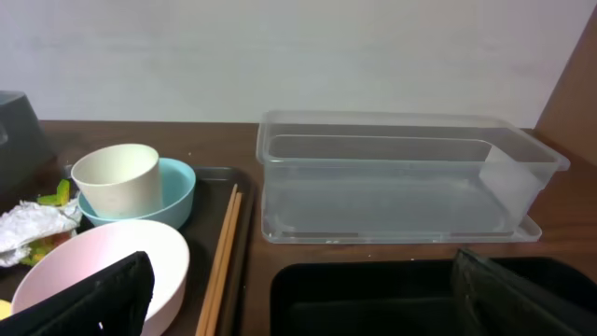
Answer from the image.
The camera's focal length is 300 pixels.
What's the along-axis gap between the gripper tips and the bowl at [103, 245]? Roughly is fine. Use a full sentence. Only counting the approach direction, the bowl at [103, 245] is forward of the fingertip plane by 136 mm.
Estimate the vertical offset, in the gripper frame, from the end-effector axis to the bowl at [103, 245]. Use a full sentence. The gripper's vertical error to the bowl at [103, 245], expressed in its own frame, is 100 mm down.
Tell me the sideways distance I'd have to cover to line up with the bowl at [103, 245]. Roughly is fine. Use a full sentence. The side offset from the fingertips to the bowl at [103, 245] works out to 169 mm left.
